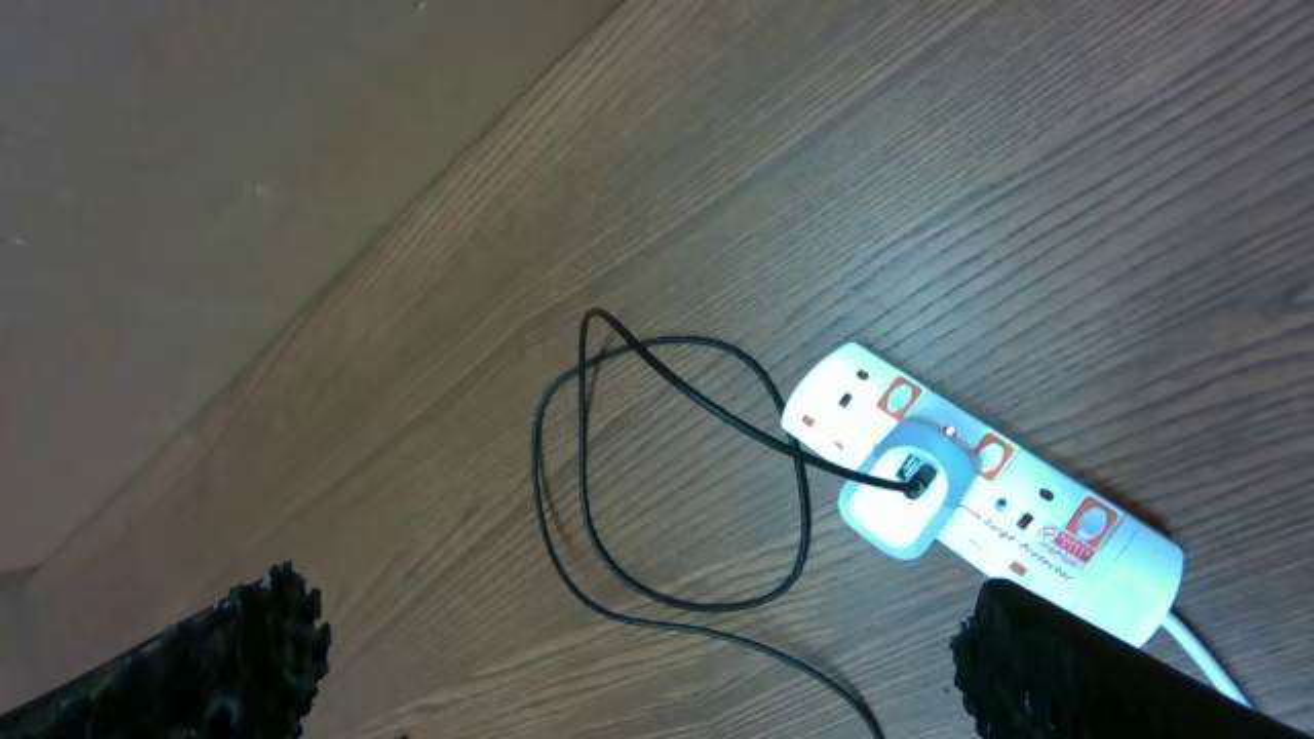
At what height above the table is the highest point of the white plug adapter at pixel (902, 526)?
Approximately 5.8 cm.

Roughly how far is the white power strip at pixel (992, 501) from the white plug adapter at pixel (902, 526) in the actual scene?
Approximately 5.2 cm.

